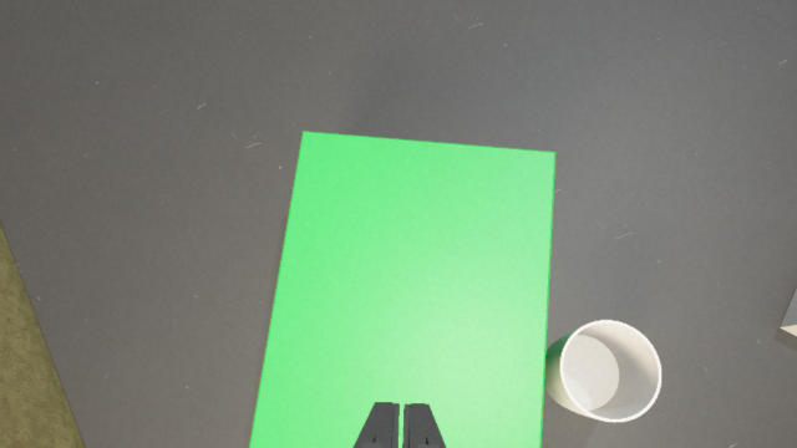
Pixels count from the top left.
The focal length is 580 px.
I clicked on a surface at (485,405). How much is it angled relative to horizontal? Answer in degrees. 0
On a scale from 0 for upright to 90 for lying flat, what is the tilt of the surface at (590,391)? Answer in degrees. 90
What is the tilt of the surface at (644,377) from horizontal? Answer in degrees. 89
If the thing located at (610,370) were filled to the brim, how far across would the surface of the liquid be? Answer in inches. 1.5
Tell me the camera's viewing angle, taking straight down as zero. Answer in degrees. 16
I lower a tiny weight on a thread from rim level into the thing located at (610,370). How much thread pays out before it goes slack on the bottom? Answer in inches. 2.0
